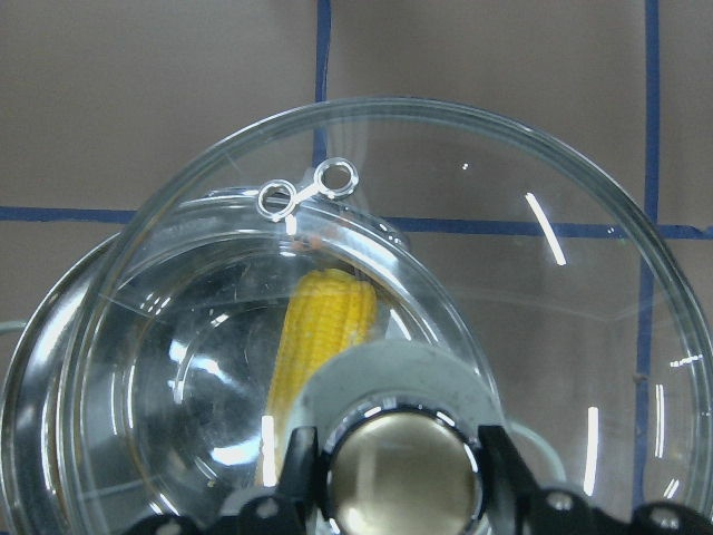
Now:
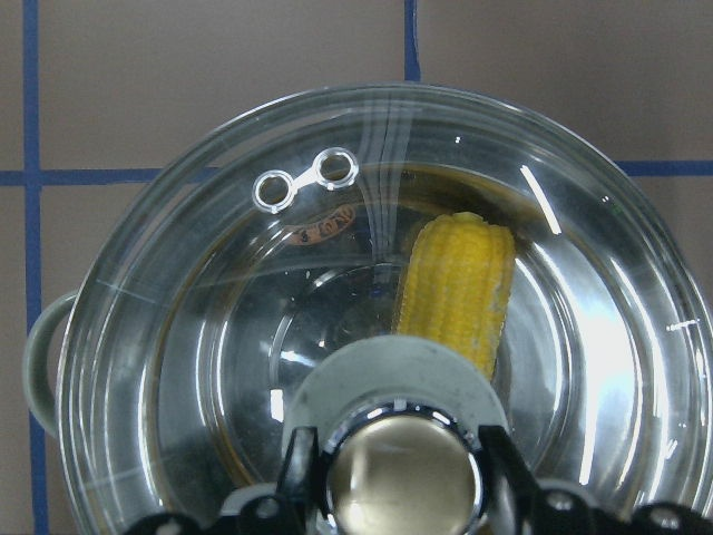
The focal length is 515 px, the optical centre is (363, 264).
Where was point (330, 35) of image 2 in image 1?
[252, 101]
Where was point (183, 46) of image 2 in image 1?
[124, 106]
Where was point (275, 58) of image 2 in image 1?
[204, 120]
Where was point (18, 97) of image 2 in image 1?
out of view
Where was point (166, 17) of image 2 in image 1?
[111, 80]
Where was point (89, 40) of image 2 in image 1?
[43, 97]
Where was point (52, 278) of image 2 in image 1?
out of view
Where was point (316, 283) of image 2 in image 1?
[214, 322]
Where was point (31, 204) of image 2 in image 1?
out of view
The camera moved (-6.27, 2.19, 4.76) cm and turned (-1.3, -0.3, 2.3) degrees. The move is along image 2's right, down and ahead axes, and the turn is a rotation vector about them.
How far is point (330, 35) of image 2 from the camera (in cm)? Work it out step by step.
Match in image 1: (252, 101)
Lens distortion: small
With the camera's turn undone = (252, 101) rotated by (1.3, 0.3, -2.3) degrees = (247, 93)
Disparity in x = 247 - 330 = -83 px
Pixels from centre = 247 - 363 = -116 px
Depth = (focal length * move right - pixels from centre * move ahead) / disparity = (515 * (-6.27) - (-116) * 4.76) / (-83) = (-3229.05 - (-552.16)) / (-83) = -2676.89 / (-83) = 32.3 cm
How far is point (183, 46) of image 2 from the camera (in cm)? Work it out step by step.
Match in image 1: (124, 106)
Lens distortion: small
With the camera's turn undone = (124, 106) rotated by (1.3, 0.3, -2.3) degrees = (119, 103)
Disparity in x = 119 - 183 = -64 px
Pixels from centre = 119 - 363 = -244 px
Depth = (focal length * move right - pixels from centre * move ahead) / disparity = (515 * (-6.27) - (-244) * 4.76) / (-64) = (-3229.05 - (-1161.44)) / (-64) = -2067.61 / (-64) = 32.3 cm
